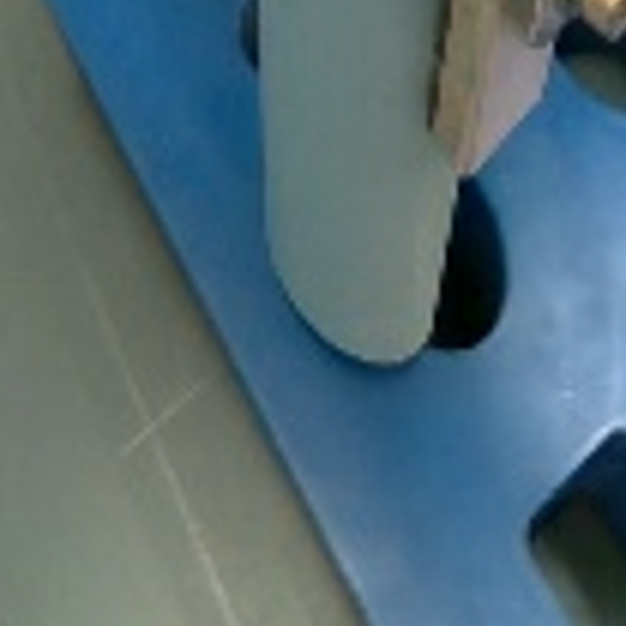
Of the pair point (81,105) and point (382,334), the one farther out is point (81,105).
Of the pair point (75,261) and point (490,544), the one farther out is point (75,261).
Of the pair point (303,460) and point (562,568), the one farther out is point (562,568).
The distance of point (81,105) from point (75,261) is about 0.038 m.
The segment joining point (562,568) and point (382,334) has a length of 0.081 m.
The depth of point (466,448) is 0.193 m.
